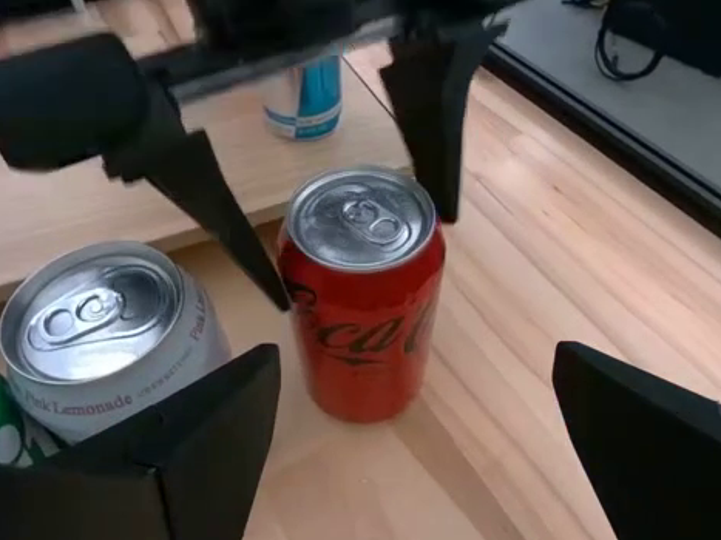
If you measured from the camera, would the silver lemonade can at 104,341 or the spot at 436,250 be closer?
The silver lemonade can at 104,341.
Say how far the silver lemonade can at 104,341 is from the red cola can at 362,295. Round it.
8 centimetres.
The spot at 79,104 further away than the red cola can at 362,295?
No.
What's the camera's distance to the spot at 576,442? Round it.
10 centimetres.
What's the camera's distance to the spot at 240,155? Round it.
32 centimetres.
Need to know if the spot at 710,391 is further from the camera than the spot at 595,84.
No.
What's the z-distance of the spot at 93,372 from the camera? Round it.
14 centimetres.
